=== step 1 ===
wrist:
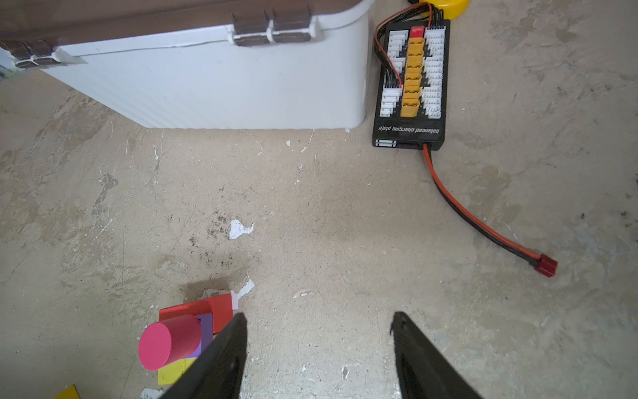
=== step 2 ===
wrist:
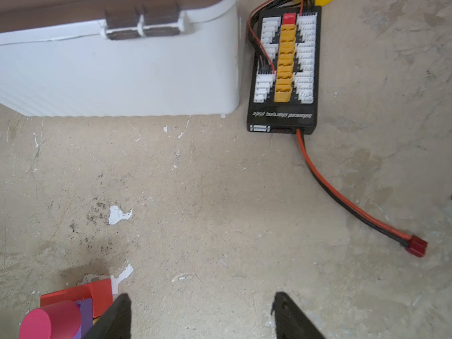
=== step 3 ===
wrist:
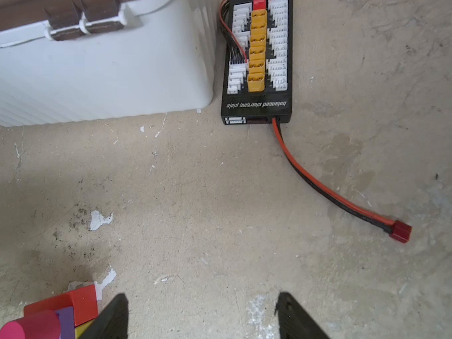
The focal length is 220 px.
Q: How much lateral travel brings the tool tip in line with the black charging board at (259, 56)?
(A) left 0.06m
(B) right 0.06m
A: B
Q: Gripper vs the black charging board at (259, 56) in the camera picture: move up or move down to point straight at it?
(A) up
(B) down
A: A
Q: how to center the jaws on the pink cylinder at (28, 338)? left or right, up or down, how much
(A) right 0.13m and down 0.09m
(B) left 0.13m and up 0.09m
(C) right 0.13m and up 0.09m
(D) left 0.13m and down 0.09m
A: D
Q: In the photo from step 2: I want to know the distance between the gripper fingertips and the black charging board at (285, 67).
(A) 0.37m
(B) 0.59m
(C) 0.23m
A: C
